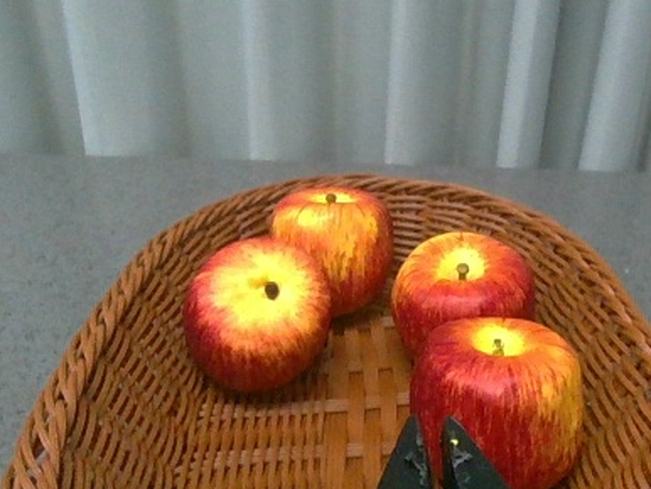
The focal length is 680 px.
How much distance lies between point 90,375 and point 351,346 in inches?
5.66

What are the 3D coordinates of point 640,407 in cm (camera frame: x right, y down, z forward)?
(11.9, 6.1, 24.5)

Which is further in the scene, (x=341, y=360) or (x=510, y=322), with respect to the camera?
(x=341, y=360)

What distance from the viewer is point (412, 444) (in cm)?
8.7

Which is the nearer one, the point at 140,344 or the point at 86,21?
the point at 140,344

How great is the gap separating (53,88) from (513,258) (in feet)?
1.824

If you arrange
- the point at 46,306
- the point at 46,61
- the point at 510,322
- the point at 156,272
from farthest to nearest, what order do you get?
1. the point at 46,61
2. the point at 46,306
3. the point at 156,272
4. the point at 510,322

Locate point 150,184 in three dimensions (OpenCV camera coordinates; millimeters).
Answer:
(-155, -53, 610)

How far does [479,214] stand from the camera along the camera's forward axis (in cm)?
40.1

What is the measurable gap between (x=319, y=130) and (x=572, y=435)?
485 millimetres

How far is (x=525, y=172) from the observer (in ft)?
2.096

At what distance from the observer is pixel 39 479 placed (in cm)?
20.7

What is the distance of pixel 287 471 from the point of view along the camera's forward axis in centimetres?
28.0

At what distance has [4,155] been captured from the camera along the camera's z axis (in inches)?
27.00

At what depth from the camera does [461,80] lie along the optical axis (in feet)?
2.144

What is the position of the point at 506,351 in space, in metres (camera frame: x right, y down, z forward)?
(0.070, 0.041, 0.253)

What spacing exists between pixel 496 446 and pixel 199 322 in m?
0.135

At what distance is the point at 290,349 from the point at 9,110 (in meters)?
0.525

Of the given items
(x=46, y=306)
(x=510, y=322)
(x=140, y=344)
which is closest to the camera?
(x=510, y=322)

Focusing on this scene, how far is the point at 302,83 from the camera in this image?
0.652 metres

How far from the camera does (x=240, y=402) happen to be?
32.2 cm

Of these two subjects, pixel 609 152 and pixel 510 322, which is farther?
pixel 609 152
